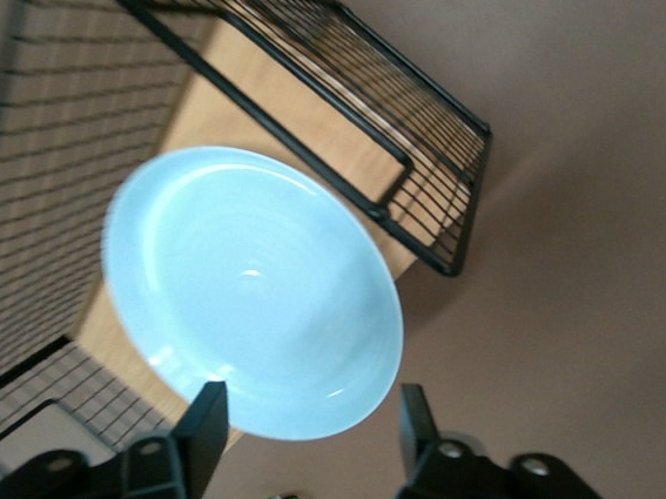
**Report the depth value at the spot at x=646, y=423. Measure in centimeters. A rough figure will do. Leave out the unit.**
39

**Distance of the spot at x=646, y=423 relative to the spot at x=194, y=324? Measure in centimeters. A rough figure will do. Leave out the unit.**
39

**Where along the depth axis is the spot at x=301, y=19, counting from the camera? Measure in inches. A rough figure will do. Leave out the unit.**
10

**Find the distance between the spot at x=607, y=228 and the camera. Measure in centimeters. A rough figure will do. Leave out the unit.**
34

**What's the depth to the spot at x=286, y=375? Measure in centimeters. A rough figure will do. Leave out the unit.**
28

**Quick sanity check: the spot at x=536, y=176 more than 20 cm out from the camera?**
yes

